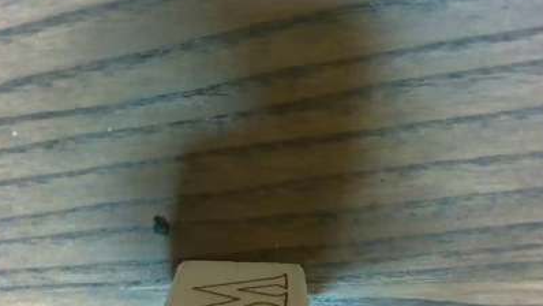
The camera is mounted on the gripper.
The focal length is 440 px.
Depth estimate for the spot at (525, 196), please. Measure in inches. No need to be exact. 4 in
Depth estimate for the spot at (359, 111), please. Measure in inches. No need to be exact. 4 in
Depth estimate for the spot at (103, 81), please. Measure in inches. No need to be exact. 4 in
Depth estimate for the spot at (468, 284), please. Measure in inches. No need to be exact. 4 in
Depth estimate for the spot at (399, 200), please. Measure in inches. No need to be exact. 4 in
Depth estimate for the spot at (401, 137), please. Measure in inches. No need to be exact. 4 in
